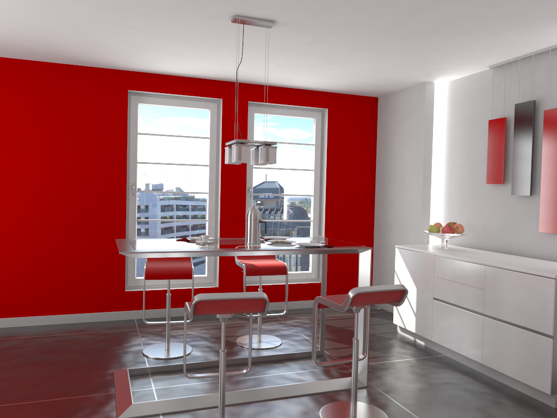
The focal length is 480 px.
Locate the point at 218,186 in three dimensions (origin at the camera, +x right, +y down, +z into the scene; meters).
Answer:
(-0.67, -0.25, 5.46)

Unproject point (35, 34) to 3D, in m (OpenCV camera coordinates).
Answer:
(-1.96, -1.41, 3.88)

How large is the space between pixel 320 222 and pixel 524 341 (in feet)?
9.75

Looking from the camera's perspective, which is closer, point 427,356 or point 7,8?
point 7,8

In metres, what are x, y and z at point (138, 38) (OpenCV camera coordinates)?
(-1.14, -1.39, 3.93)

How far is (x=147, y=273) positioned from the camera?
12.7ft

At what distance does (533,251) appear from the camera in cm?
409

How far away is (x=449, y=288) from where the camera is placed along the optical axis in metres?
4.08

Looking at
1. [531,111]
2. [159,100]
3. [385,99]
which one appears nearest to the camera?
[531,111]

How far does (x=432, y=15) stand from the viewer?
328 cm

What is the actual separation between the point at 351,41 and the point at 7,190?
3.50 m

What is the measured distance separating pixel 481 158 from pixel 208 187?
288 centimetres

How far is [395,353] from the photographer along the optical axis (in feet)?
13.8

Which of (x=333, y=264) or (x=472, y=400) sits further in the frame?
(x=333, y=264)

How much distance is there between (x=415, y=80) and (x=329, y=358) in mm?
3017

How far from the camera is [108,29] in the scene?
3.73 m

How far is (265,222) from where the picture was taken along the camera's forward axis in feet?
11.4

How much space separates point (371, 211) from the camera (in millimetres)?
6068

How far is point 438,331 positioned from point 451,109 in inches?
91.9

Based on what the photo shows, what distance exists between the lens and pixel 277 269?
14.0 ft

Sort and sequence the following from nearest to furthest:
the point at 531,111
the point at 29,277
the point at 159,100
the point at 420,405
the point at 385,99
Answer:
the point at 420,405 < the point at 531,111 < the point at 29,277 < the point at 159,100 < the point at 385,99

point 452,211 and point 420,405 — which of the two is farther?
point 452,211

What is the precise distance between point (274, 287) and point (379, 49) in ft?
9.55
